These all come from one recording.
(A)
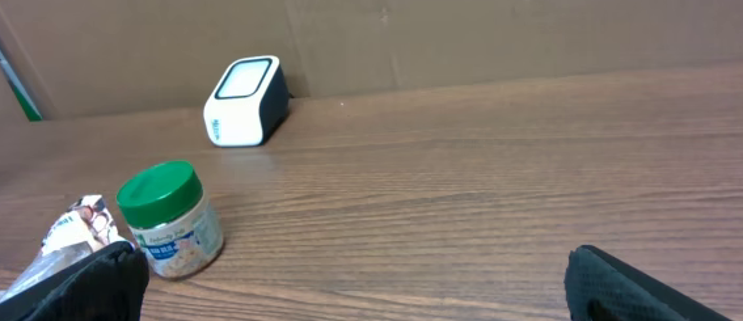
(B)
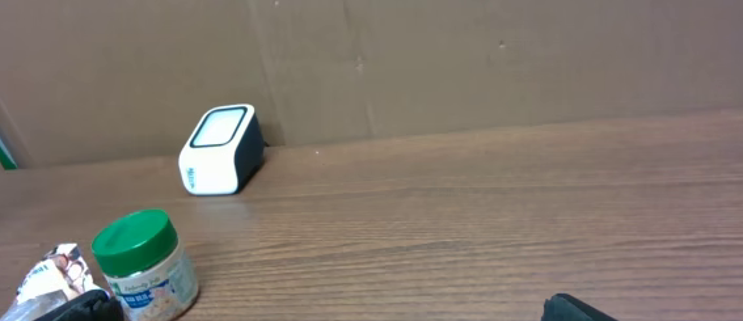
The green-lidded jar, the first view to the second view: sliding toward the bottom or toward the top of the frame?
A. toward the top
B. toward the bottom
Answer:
B
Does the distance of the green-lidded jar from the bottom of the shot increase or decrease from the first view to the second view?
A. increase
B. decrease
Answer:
B
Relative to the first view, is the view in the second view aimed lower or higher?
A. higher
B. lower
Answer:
A
